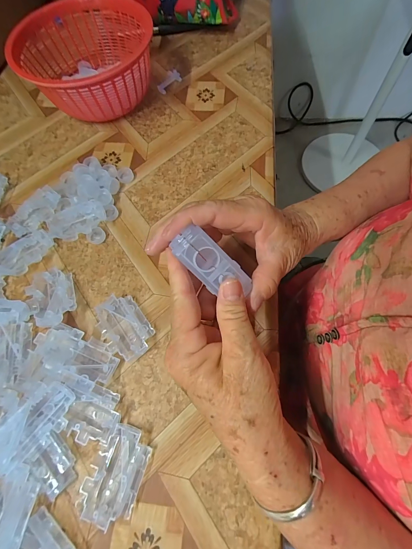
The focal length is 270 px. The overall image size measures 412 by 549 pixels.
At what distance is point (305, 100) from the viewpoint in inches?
57.86

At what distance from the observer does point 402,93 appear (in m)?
1.102

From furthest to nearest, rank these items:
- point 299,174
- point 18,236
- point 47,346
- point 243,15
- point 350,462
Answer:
1. point 299,174
2. point 243,15
3. point 18,236
4. point 47,346
5. point 350,462

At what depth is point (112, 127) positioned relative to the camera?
1.314ft

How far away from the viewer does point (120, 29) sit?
421 millimetres

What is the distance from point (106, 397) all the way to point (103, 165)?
0.966ft

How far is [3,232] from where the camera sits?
0.330 metres

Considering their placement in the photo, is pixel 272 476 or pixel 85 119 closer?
pixel 272 476

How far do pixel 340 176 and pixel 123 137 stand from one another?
1.410 m

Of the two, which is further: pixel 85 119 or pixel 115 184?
pixel 85 119

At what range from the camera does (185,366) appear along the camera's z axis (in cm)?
17.2

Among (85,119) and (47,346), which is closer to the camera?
(47,346)

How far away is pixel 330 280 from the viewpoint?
0.941 ft

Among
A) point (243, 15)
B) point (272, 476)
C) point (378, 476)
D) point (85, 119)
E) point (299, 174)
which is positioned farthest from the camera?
point (299, 174)

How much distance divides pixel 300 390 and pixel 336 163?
4.767ft

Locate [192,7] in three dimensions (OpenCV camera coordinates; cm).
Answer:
(-2.2, -46.4, 45.4)

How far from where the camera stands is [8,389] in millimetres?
261

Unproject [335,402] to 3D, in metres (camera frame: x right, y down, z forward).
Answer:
(0.119, 0.117, 0.241)

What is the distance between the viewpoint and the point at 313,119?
1.600m

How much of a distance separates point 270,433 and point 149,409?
134 mm

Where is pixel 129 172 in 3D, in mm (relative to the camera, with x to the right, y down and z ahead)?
(-103, -137, 360)

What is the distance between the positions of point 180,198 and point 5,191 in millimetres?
241

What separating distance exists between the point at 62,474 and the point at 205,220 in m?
0.246
